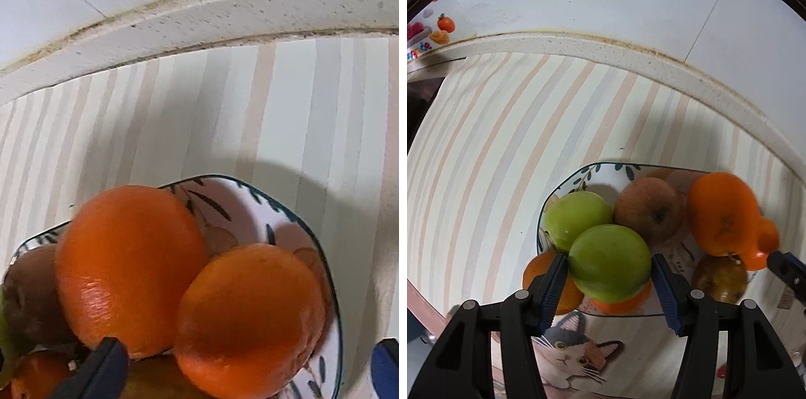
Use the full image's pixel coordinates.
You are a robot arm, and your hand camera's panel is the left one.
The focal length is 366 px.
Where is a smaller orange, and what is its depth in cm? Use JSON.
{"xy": [250, 323], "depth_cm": 12.0}
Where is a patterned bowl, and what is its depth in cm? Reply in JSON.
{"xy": [330, 316], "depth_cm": 15.2}
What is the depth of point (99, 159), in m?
0.261
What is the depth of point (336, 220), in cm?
18.3
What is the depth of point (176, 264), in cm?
14.5
